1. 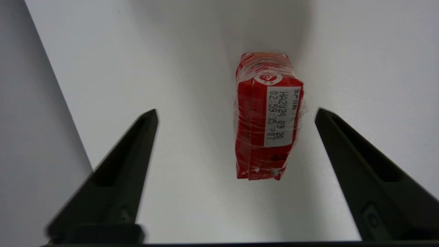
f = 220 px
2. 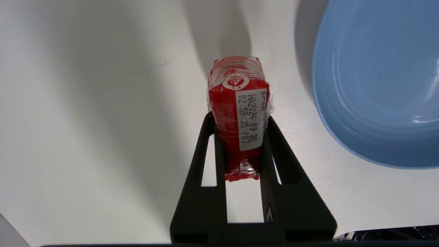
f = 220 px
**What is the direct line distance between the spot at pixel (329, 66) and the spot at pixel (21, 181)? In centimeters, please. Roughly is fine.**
35 centimeters

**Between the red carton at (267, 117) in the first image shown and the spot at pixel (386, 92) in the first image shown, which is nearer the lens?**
The red carton at (267, 117) in the first image shown

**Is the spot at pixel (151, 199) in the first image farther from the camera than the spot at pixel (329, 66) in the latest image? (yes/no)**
Yes

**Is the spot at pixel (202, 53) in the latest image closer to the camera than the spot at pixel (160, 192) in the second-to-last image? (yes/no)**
Yes

